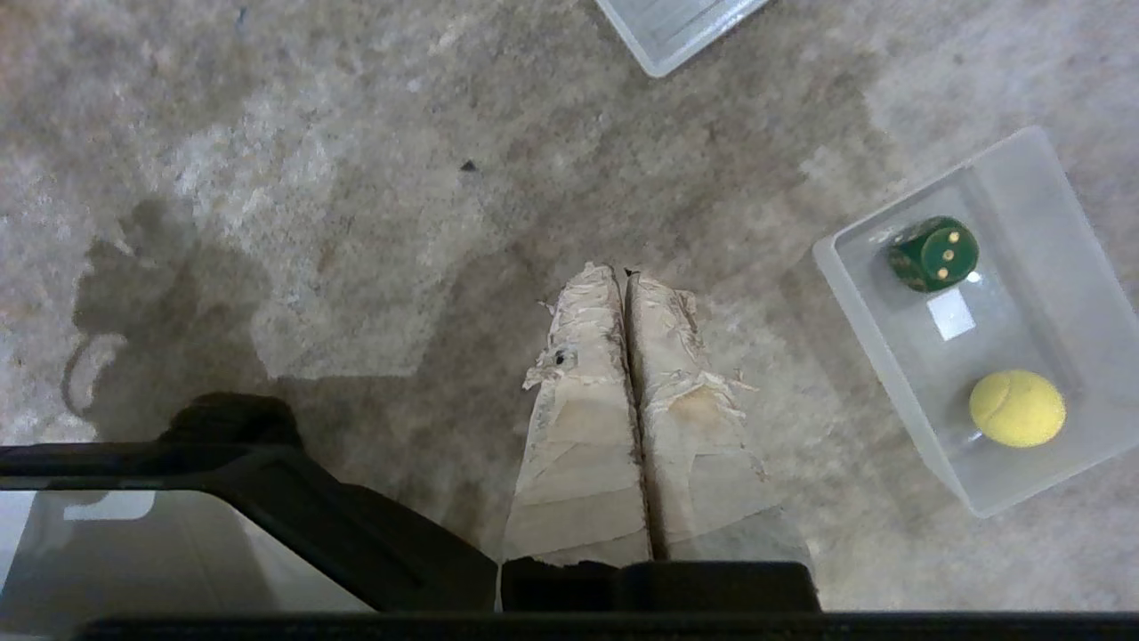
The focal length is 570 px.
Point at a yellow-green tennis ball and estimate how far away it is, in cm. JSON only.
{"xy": [1018, 410], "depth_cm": 47.8}
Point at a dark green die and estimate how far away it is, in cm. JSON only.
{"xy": [935, 250], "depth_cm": 45.9}
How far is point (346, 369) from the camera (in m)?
0.548
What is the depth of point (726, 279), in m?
0.506
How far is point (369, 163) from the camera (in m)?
0.527
